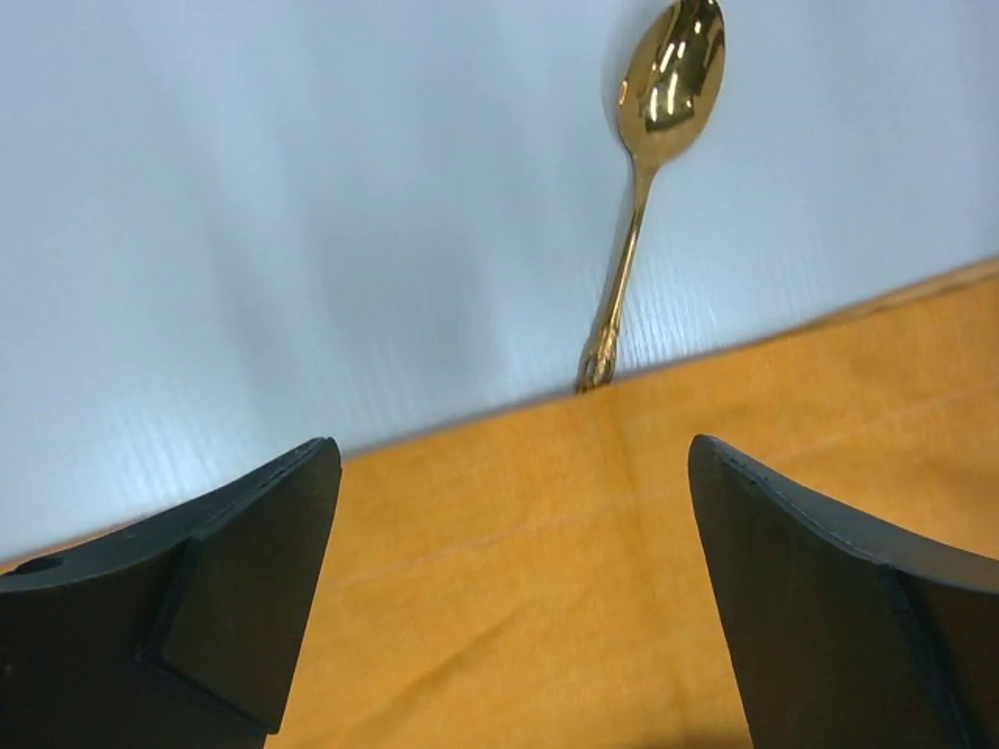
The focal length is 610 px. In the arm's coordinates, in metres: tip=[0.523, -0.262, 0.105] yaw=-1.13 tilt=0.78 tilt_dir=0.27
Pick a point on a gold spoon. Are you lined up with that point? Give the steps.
Gold spoon: at (671, 85)
Where the gripper would land if lowered straight down: (480, 406)
Offset right in the picture: about 0.062 m
Offset up in the picture: about 0.109 m
Picture right, in the arm's axes = (cos(yaw), sin(yaw)) = (cos(-1.13), sin(-1.13)) = (0.427, -0.904)
Picture up, in the arm's axes = (-sin(yaw), cos(yaw)) = (0.904, 0.427)
Move = offset right * picture right + offset up * picture up = 0.062 * (0.427, -0.904) + 0.109 * (0.904, 0.427) = (0.125, -0.010) m
New position = tip + move = (0.523, -0.262) + (0.125, -0.010) = (0.648, -0.272) m
Length of the move = sqrt(0.125^2 + (-0.010)^2) = 0.125 m
Lined up (within 0.02 m)? 0.125 >= 0.02, so no
